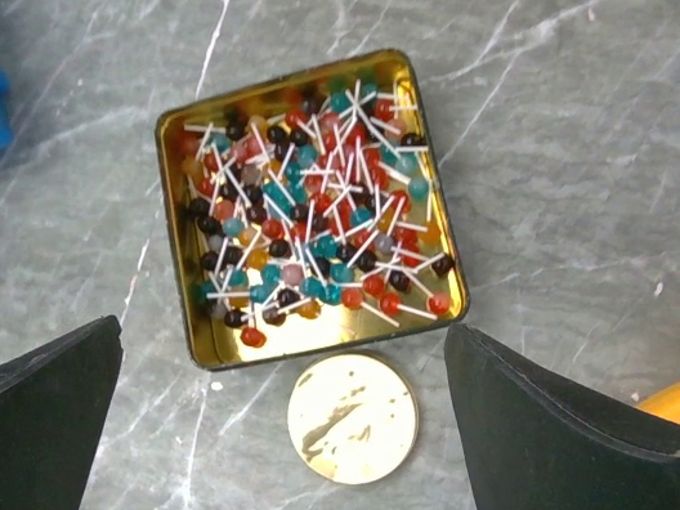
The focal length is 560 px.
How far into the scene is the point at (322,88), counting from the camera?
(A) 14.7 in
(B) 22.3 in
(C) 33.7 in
(A)
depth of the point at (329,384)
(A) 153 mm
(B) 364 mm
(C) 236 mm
(B)
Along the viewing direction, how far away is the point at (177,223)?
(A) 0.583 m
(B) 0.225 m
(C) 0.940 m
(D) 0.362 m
(D)
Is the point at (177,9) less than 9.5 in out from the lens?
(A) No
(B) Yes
(A)
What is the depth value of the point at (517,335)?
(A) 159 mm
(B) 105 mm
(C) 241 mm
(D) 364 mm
(D)
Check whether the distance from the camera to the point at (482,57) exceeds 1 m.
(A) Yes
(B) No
(B)
